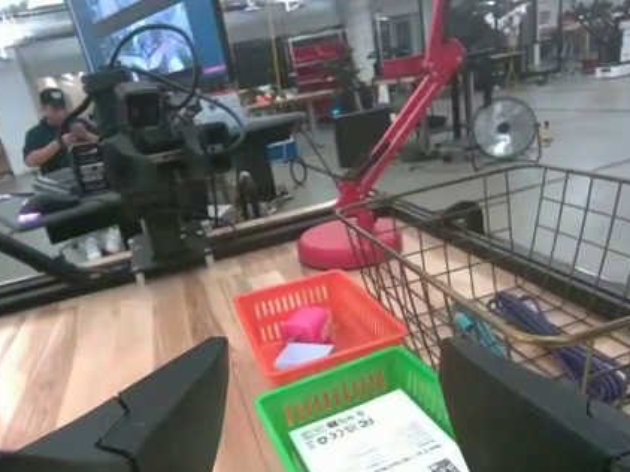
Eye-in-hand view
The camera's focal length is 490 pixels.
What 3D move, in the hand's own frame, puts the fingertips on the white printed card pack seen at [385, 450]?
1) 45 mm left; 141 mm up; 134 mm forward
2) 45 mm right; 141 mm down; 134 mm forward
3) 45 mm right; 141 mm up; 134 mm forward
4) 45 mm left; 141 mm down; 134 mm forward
2)
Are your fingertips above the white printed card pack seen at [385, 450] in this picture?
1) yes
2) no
1)
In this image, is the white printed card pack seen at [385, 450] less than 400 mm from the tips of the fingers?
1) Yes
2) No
1)
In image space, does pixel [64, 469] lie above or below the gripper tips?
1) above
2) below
2)
